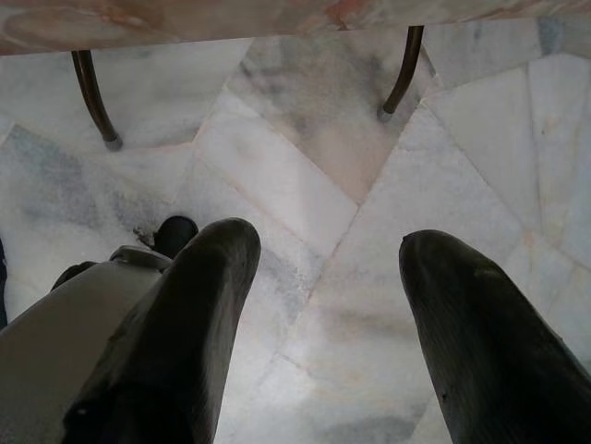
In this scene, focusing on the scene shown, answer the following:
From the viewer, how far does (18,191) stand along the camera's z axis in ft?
1.872

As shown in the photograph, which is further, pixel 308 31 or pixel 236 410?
pixel 236 410

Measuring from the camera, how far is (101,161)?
58.5 centimetres

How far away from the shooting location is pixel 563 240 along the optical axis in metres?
0.742

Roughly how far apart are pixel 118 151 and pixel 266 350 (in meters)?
0.419

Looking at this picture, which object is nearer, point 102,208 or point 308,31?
point 308,31

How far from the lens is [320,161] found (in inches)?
25.37

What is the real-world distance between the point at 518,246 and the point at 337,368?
0.434 m

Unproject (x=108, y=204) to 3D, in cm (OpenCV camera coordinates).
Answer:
(-30.1, -1.9, 59.1)

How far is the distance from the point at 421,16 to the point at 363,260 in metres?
0.408

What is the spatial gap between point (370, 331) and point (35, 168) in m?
0.631

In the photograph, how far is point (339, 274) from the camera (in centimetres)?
66.1

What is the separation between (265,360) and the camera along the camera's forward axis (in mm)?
648

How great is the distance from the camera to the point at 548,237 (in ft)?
2.413

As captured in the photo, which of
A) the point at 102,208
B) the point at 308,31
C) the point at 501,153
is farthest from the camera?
the point at 501,153

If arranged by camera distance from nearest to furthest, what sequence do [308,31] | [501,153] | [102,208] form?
[308,31] → [102,208] → [501,153]

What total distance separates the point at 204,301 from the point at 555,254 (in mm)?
877

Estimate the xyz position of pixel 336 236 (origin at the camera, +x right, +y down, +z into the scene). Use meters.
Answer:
(0.077, 0.035, 0.656)

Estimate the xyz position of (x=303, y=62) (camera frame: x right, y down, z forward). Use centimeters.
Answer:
(1.7, -26.6, 62.8)

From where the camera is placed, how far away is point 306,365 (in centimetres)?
66.1

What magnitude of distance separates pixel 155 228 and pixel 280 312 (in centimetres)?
25.7

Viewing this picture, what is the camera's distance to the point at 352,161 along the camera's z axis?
654 mm
